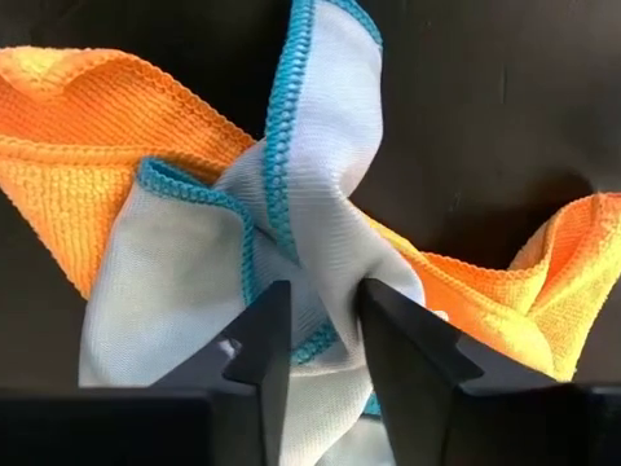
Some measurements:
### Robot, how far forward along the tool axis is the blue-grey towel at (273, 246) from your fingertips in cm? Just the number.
0.9

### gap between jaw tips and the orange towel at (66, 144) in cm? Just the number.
8.1

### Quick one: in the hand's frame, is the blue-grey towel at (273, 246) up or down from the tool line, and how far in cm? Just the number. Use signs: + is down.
-1.2

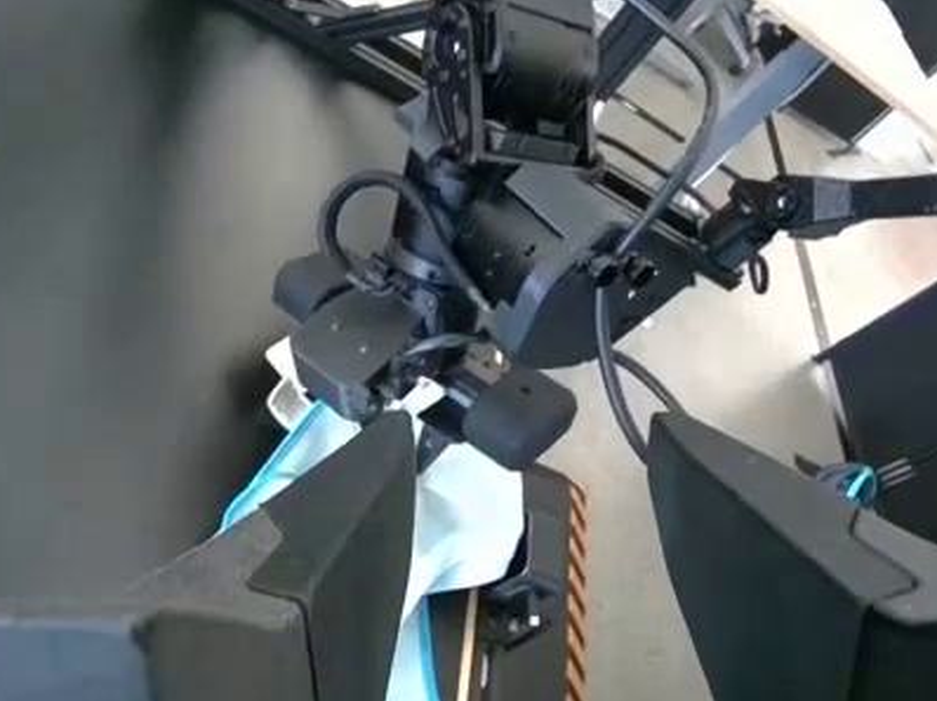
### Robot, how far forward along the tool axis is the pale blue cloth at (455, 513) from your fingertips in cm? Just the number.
26.7

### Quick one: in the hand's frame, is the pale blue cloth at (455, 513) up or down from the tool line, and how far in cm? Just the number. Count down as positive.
+19.8

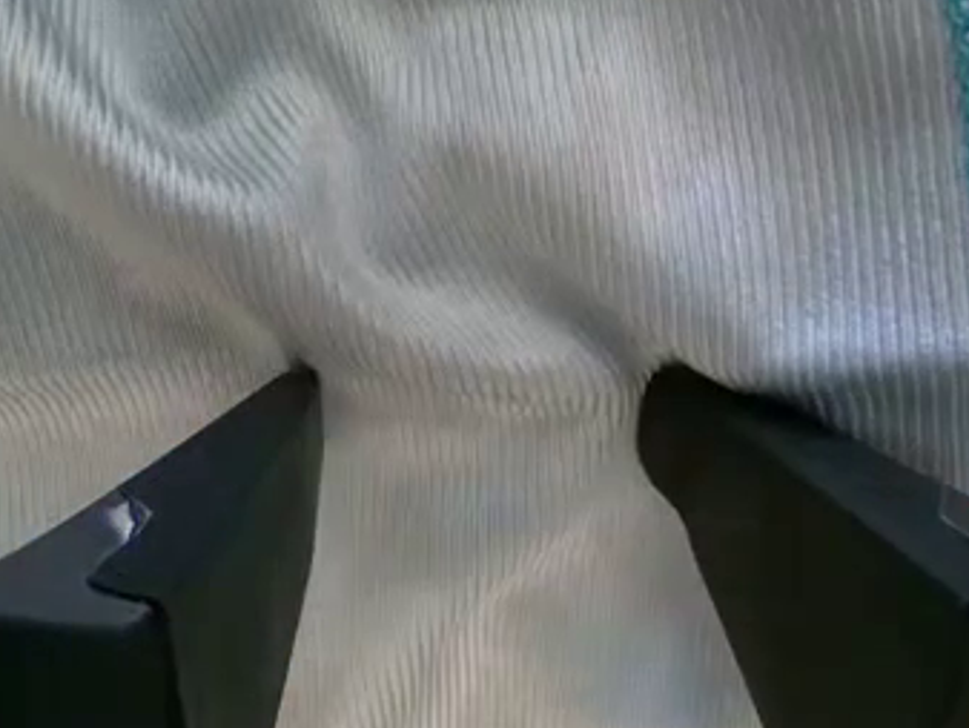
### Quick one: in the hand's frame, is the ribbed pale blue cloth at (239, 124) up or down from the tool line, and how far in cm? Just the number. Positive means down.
-3.5

